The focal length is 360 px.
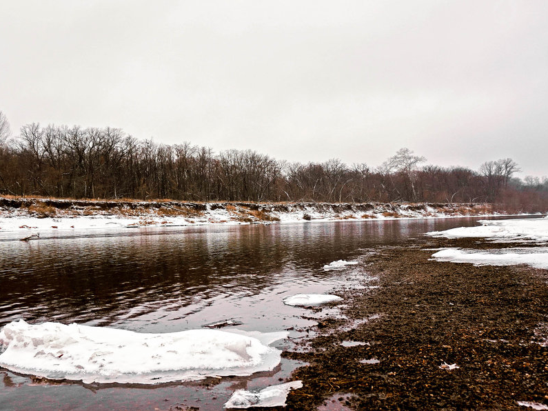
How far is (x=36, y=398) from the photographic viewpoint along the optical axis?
4.56 meters

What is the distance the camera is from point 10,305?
9.58 meters

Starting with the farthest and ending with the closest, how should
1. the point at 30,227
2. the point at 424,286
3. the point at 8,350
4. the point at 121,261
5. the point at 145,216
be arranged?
the point at 145,216
the point at 30,227
the point at 121,261
the point at 424,286
the point at 8,350

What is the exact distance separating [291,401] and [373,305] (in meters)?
5.06

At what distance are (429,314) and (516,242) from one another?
19.6m

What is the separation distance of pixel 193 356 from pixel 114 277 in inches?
374

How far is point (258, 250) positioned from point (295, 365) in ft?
58.2

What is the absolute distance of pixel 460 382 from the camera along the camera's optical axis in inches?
186

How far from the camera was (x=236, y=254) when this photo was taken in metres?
21.1

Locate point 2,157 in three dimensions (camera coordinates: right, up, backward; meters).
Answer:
(-55.38, 9.70, -71.34)

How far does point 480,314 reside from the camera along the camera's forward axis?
25.7ft

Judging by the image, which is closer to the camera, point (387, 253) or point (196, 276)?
point (196, 276)

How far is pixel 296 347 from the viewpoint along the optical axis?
6.36 meters

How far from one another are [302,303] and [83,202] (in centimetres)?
6042

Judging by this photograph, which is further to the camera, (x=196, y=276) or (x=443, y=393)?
(x=196, y=276)

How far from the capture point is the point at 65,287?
1196cm

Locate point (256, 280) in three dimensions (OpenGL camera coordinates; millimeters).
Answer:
(-656, -2756, -13281)

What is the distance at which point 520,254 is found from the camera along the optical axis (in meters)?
17.3

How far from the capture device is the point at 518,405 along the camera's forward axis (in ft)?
13.5

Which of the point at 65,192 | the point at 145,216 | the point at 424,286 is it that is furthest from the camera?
the point at 65,192

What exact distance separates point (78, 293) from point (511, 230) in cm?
3274

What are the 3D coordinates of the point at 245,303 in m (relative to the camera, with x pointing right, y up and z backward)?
(-0.81, -2.69, -9.85)

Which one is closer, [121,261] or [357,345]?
[357,345]
